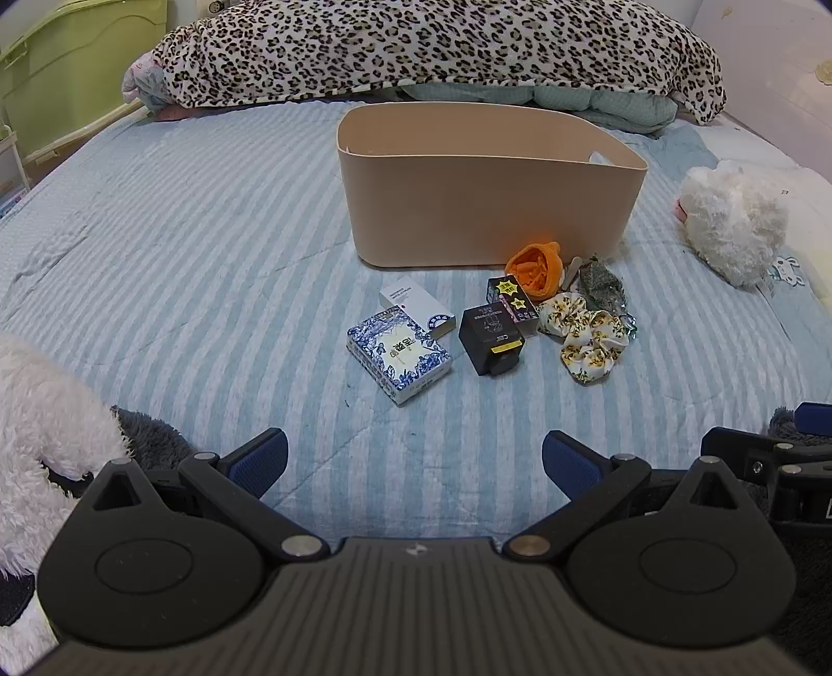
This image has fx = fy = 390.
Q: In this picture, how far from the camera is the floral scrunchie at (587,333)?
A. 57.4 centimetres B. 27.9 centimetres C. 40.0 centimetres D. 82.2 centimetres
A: B. 27.9 centimetres
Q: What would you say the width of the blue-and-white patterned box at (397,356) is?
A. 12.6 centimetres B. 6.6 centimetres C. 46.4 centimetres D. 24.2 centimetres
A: B. 6.6 centimetres
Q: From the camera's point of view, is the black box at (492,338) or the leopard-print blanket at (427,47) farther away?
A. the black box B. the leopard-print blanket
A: B. the leopard-print blanket
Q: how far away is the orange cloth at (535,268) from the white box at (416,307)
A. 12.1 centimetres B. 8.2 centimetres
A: A. 12.1 centimetres
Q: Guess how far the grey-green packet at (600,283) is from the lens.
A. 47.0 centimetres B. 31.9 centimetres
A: B. 31.9 centimetres
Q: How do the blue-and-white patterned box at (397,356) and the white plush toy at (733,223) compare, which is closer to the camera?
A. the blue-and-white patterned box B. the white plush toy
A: A. the blue-and-white patterned box
